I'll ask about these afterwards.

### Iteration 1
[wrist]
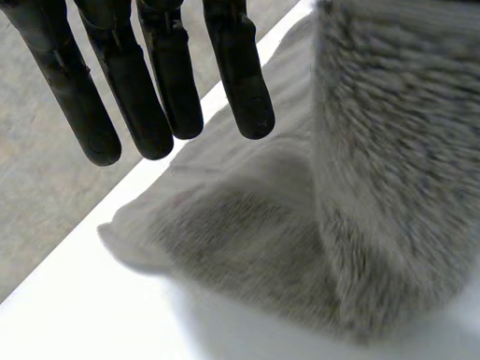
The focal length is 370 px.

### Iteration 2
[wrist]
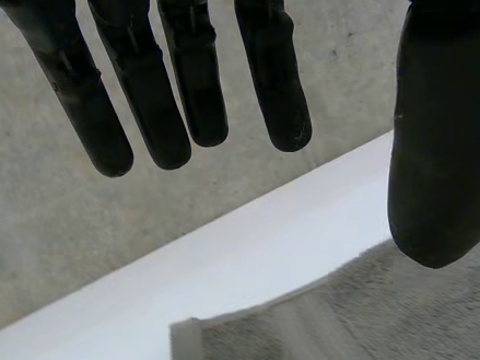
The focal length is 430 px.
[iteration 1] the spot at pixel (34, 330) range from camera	387 mm
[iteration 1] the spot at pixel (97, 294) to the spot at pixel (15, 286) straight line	224 mm
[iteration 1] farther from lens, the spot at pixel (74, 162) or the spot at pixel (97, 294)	The spot at pixel (74, 162)
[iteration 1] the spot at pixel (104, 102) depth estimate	553 mm
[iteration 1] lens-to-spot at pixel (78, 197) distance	543 mm
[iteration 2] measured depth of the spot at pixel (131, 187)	599 mm
